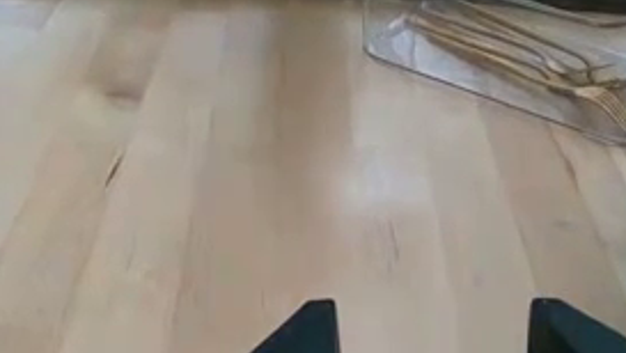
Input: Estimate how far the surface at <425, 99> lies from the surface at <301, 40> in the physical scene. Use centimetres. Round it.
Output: They're about 12 centimetres apart.
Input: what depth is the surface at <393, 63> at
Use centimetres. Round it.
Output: Depth: 58 centimetres.
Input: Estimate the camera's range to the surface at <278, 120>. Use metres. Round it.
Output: Maybe 0.50 metres.
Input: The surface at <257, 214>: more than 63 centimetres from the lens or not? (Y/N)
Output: N.
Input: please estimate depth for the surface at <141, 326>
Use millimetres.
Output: I'd estimate 350 millimetres.
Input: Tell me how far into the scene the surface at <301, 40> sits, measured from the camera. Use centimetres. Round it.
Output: 61 centimetres, roughly.
